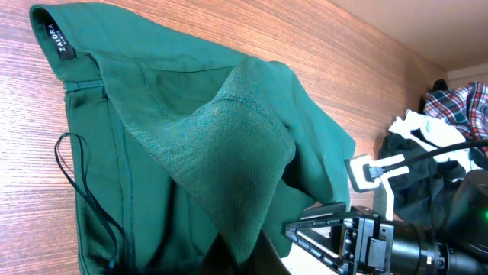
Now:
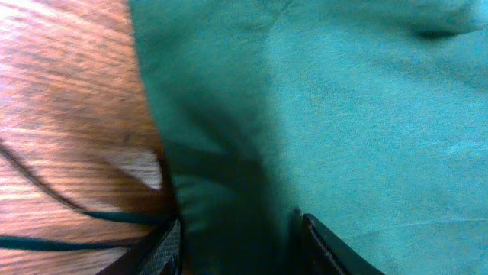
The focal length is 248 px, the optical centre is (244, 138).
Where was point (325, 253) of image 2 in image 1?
on the gripper
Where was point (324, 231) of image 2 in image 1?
on the gripper
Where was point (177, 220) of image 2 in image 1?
on the gripper
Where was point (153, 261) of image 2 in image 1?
on the gripper
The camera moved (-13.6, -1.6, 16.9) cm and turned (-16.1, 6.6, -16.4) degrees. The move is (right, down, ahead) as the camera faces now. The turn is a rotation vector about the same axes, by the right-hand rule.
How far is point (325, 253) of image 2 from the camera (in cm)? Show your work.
Same point in image 1: it moves with the camera, so can't triangulate
Depth ≈ 6.7 cm
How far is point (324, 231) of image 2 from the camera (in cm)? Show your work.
Same point in image 1: it moves with the camera, so can't triangulate
Depth ≈ 7.6 cm
